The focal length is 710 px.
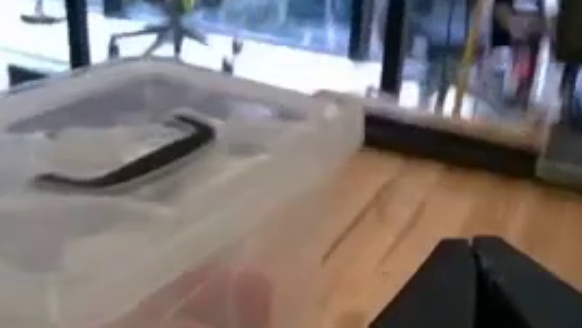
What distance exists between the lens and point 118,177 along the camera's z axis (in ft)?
1.220

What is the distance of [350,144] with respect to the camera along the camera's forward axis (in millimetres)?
434

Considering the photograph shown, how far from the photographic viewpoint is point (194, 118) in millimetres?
450

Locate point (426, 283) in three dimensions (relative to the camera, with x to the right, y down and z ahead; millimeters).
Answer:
(17, 15, 85)

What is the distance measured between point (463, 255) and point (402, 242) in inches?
20.36

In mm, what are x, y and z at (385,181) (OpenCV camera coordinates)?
(98, 18, 711)

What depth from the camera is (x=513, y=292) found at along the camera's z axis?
80 mm

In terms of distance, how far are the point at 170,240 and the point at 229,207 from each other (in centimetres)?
3.7

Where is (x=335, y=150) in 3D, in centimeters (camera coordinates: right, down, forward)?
(2.8, -0.8, 41.8)

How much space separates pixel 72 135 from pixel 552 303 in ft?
1.210

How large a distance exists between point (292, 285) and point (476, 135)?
1.196ft

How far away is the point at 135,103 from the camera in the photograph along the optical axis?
473 mm

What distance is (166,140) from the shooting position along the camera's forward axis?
1.389 feet

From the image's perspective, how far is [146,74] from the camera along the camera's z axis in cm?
50.2

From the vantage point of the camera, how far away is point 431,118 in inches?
30.88

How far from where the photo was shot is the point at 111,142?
0.419 m

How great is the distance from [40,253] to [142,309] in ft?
0.193

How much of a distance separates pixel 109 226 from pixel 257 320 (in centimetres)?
16.0
